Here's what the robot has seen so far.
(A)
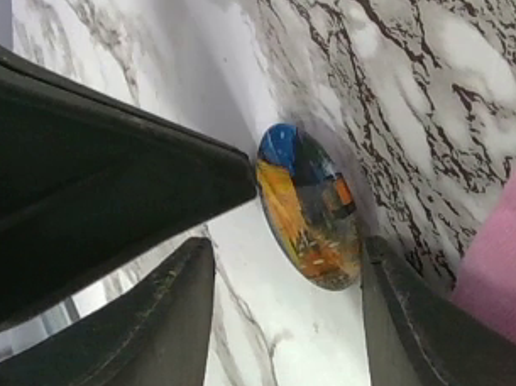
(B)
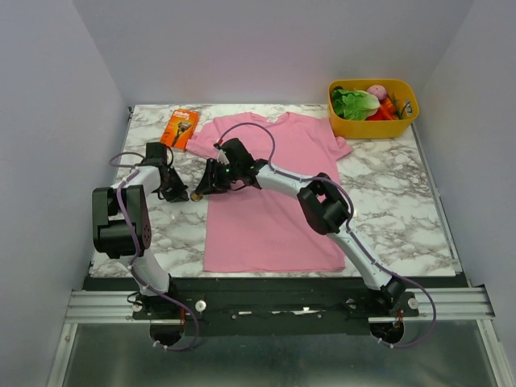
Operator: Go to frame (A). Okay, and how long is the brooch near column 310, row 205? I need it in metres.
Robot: 0.043 metres
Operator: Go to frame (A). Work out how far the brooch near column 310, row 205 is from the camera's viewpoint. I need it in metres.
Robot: 0.153 metres
